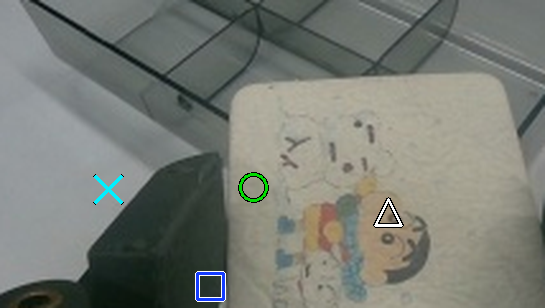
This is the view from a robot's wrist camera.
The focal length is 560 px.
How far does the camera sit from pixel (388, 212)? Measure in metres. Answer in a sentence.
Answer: It's roughly 0.090 m from the lens.
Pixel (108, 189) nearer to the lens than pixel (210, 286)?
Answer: No.
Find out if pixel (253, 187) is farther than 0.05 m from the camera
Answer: Yes.
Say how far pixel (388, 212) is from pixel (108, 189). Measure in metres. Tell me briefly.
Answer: About 0.147 m apart.
